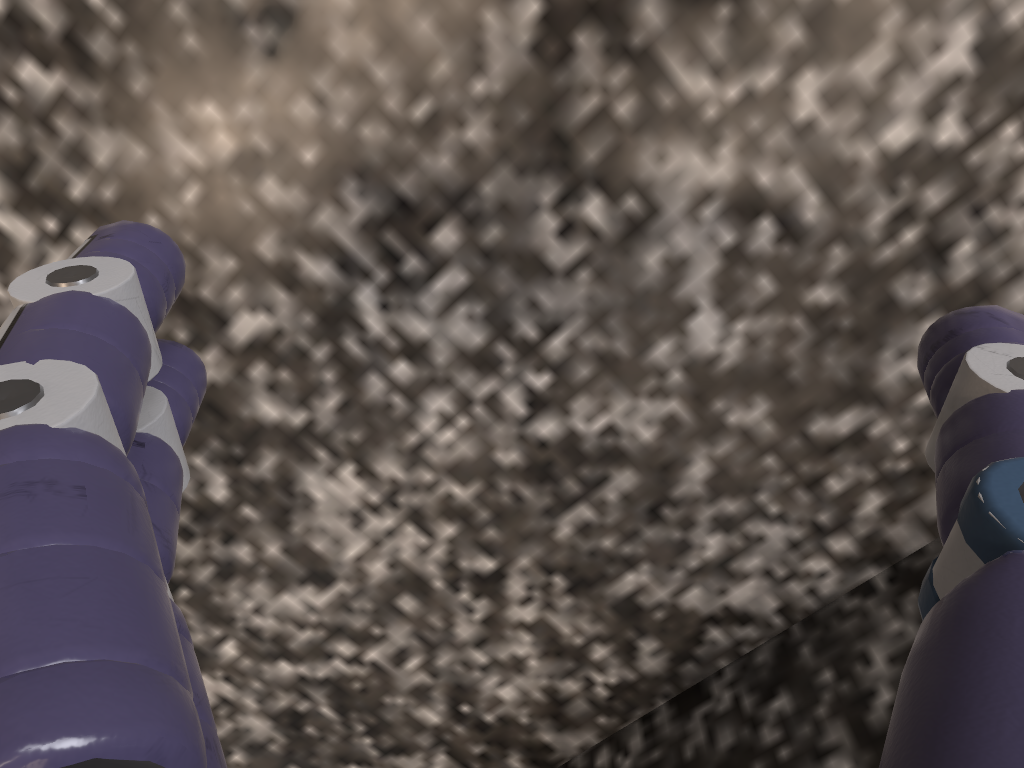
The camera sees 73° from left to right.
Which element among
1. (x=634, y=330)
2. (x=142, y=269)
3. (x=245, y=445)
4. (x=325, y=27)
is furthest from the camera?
(x=245, y=445)

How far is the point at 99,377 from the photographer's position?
82 millimetres

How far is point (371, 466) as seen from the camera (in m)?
0.212

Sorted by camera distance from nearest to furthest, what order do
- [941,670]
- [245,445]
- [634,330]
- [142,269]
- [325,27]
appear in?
[941,670]
[142,269]
[325,27]
[634,330]
[245,445]

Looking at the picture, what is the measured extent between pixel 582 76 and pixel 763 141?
0.047 meters

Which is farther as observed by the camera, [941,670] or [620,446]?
[620,446]

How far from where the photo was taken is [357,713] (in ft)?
0.837

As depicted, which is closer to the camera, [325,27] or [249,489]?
[325,27]

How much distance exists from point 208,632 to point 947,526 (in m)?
0.233

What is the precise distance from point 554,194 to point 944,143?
9.5 cm

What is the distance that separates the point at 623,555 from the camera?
0.221 m

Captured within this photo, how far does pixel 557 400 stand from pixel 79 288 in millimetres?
128

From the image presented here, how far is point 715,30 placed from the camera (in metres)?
0.160

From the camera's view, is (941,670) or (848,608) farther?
(848,608)

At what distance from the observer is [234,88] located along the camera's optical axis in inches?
6.68

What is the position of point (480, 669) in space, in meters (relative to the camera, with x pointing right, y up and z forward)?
(-0.011, -0.100, 0.244)

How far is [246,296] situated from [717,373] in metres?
0.132

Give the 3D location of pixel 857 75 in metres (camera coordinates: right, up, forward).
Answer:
(0.081, 0.072, 0.163)

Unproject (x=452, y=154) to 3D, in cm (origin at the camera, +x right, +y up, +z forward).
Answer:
(-1.5, 5.7, 17.4)

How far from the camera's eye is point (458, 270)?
7.32 inches

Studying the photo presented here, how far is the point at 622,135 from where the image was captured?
0.170 metres

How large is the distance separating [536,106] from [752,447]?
0.113 metres

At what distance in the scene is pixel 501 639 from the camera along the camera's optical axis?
0.780ft
